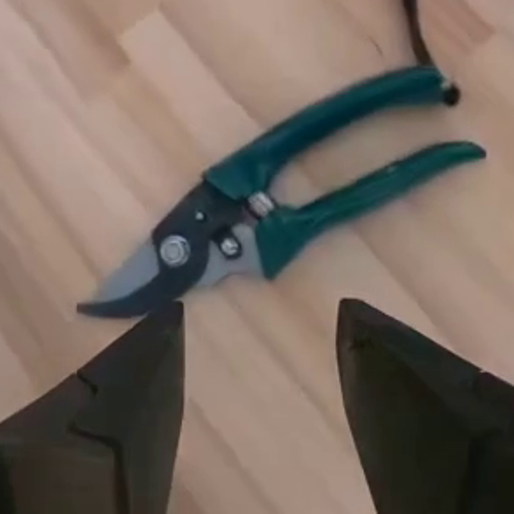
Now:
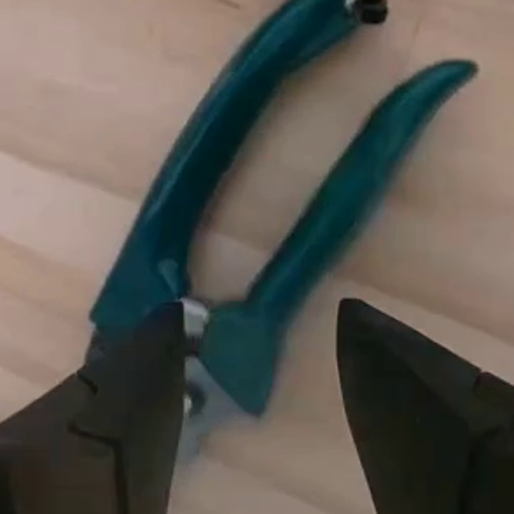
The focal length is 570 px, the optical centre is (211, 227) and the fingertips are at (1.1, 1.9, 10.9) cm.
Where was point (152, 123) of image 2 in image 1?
[294, 87]
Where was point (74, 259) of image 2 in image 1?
[204, 140]
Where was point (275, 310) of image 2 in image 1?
[306, 228]
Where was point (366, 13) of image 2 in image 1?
[447, 97]
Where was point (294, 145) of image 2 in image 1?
[366, 145]
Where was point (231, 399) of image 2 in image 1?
[258, 262]
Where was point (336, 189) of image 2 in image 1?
[377, 179]
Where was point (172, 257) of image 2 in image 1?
[269, 165]
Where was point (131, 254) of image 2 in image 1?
[248, 152]
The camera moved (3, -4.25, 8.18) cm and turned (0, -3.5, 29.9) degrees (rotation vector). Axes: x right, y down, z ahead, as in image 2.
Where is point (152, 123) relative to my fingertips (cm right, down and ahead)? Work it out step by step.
Same point in image 1: (294, 87)
Lens distortion: small
With the camera's turn undone = (294, 87) rotated by (0, 3.5, -29.9) degrees = (247, 54)
Disparity in x = 247 − 152 = 95 px
Pixels from centre = 247 − 211 = 36 px
Depth = (focal length × move right − pixels from centre × move ahead) / disparity = (570 × 3 − 36 × 8.18) / 95 = (1710 − 294.48) / 95 = 1415.52 / 95 = 14.9 cm
Right of the camera = (x − centre x) × depth / focal length = (152 − 211) × 14.9 / 570 = -1.5 cm
Down from the camera = (y − centre y) × depth / focal length = (123 − 227) × 14.9 / 570 = -2.7 cm
Offset = (right, down, depth) − fingertips = (-1.5, -2.7, 14.9) − (1.1, 1.9, 10.9) = (-2.6, -4.6, 4.0) cm
Between the fingers? no
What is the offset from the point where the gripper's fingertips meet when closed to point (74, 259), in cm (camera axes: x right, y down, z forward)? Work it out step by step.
Same point in image 1: (204, 140)
Lens distortion: small
With the camera's turn undone = (204, 140) rotated by (0, 3.5, -29.9) degrees = (195, 146)
Disparity in x = 195 − 74 = 121 px
Pixels from centre = 195 − 211 = -16 px
Depth = (focal length × move right − pixels from centre × move ahead) / disparity = (570 × 3 − (-16) × 8.18) / 121 = (1710 − (-130.88)) / 121 = 1840.88 / 121 = 15.2 cm
Right of the camera = (x − centre x) × depth / focal length = (74 − 211) × 15.2 / 570 = -3.7 cm
Down from the camera = (y − centre y) × depth / focal length = (259 − 227) × 15.2 / 570 = 0.9 cm
Offset = (right, down, depth) − fingertips = (-3.7, 0.9, 15.2) − (1.1, 1.9, 10.9) = (-4.8, -1.0, 4.3) cm
Between the fingers? no
